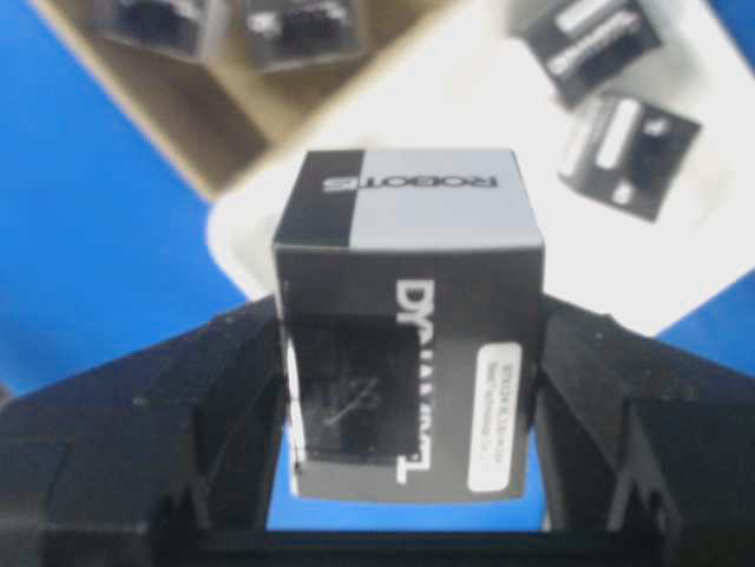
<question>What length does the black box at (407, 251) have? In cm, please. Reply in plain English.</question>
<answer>Looks like 7.0 cm.</answer>
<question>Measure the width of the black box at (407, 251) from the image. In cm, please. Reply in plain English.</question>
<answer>Approximately 4.4 cm.</answer>
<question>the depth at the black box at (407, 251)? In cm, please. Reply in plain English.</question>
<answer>12.4 cm.</answer>
